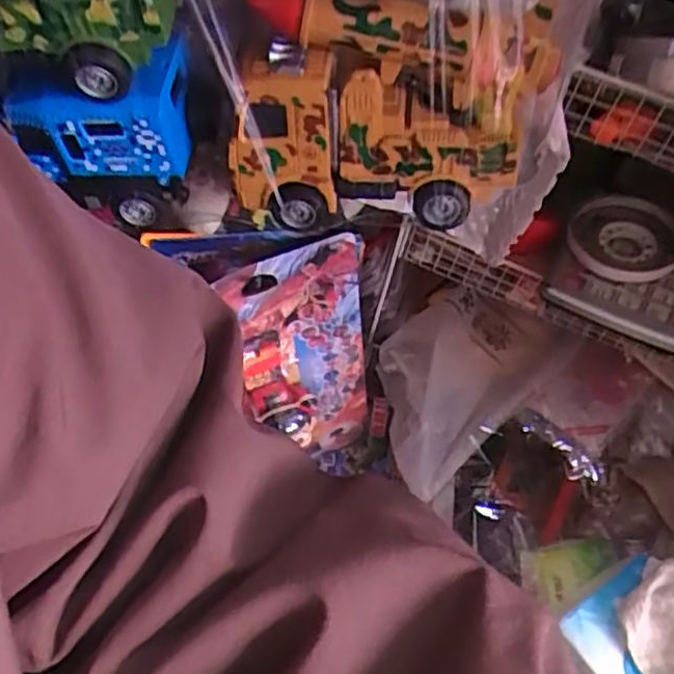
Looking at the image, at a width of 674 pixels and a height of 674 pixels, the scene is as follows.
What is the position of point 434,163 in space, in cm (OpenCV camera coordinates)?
(4.9, -8.6, 35.1)

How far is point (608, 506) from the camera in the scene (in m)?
0.556

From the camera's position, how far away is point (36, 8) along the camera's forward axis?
0.292 m

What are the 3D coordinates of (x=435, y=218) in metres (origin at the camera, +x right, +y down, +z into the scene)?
(0.052, -0.062, 0.369)

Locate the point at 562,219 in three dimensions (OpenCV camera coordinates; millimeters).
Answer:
(167, -87, 525)

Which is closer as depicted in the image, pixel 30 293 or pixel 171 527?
pixel 30 293

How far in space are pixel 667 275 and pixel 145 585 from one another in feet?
1.350

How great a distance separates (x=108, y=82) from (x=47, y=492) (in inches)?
7.65

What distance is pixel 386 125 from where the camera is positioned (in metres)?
0.342

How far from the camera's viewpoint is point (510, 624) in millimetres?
218

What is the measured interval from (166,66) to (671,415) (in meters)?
0.466

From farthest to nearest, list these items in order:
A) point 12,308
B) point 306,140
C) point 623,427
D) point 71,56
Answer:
point 623,427 → point 306,140 → point 71,56 → point 12,308

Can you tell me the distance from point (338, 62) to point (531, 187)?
131 millimetres

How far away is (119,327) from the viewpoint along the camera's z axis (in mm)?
239

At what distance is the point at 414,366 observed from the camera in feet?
1.966

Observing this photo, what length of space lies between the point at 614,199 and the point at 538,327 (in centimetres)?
11.4

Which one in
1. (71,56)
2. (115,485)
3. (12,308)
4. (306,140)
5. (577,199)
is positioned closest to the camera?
(12,308)

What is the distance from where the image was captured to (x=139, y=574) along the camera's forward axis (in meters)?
0.235

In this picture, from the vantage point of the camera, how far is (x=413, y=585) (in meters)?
0.228

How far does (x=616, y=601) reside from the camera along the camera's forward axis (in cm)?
45.9

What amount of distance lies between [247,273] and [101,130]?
0.425ft

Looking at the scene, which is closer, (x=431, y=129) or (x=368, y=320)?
(x=431, y=129)

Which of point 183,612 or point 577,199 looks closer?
point 183,612
